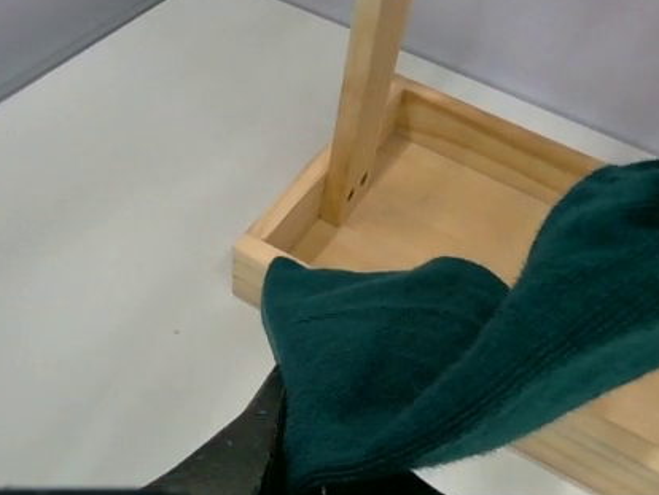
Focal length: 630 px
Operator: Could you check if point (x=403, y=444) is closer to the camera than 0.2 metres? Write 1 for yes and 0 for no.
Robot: 1
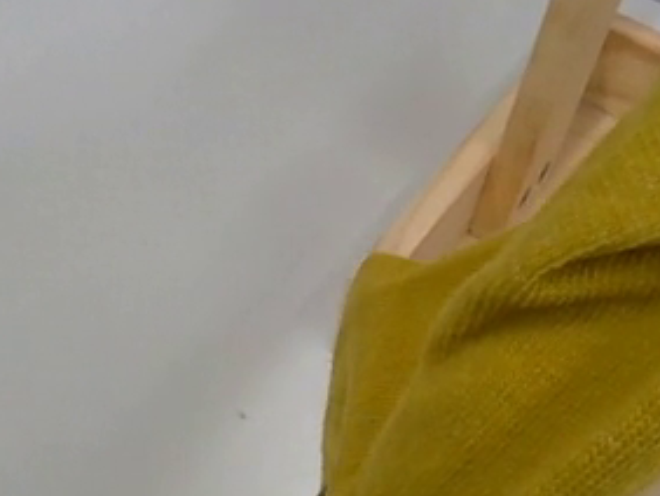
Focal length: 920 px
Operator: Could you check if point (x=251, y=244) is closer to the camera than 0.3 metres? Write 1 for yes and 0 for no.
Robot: 0
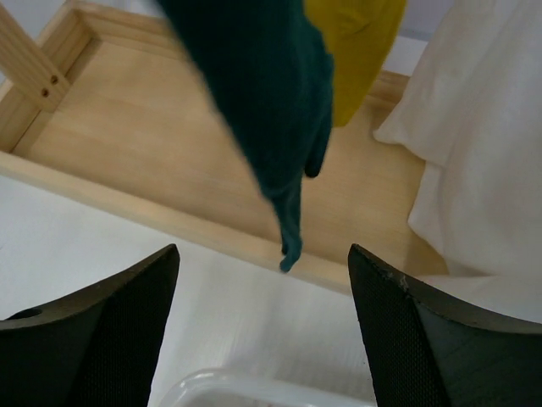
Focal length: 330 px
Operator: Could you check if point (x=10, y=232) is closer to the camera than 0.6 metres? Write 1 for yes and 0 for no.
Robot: 1
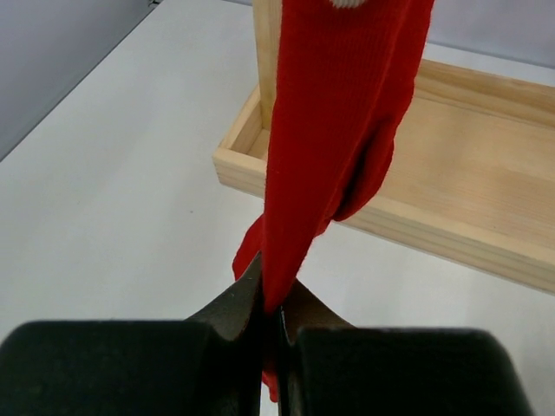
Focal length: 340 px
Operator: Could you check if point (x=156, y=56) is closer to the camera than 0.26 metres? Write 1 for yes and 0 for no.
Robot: 0
